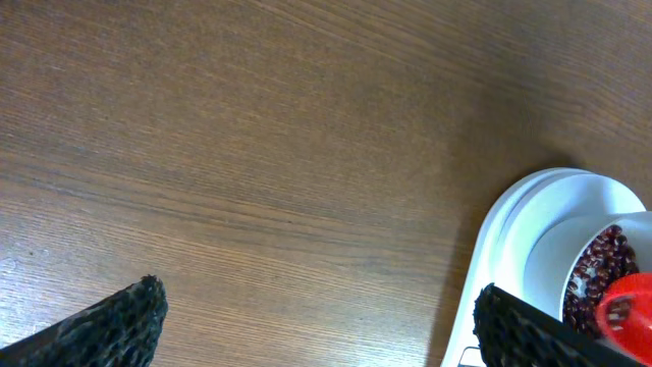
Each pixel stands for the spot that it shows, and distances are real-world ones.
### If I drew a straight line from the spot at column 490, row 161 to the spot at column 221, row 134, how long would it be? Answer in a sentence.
The segment joining the spot at column 490, row 161 and the spot at column 221, row 134 has a length of 0.222 meters.

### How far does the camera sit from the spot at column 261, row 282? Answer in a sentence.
The spot at column 261, row 282 has a depth from the camera of 0.257 meters.

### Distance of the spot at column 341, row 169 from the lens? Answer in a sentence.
Seen from the camera, the spot at column 341, row 169 lies at a depth of 0.261 meters.

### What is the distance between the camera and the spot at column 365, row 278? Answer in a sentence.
The camera is separated from the spot at column 365, row 278 by 0.272 meters.

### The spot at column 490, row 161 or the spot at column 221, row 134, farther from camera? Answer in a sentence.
Given the spot at column 490, row 161 and the spot at column 221, row 134, the farther one from the lens is the spot at column 490, row 161.

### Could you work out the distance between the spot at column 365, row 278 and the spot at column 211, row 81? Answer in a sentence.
Taking depth into account, the spot at column 365, row 278 and the spot at column 211, row 81 are 0.194 meters apart.

